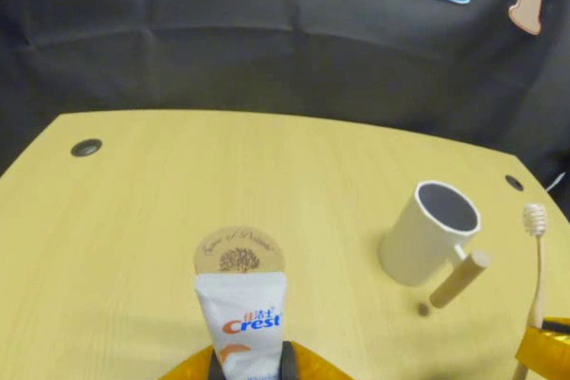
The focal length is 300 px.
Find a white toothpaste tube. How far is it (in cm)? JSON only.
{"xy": [240, 297], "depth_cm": 10.9}
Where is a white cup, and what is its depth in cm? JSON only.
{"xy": [437, 223], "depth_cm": 22.8}
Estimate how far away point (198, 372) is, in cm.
11.1
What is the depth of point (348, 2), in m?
0.488
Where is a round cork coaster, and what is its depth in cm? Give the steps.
Location: (240, 251)
Edges: (196, 250), (279, 249)
Apparent span = sqrt((279 - 196)^2 + (250 - 249)^2) = 83 px
Physical span ≈ 8.7 cm
Distance = focal length * physical span / apparent span = 300 * 8.7 / 83 = 31.4 cm
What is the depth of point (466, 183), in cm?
48.2
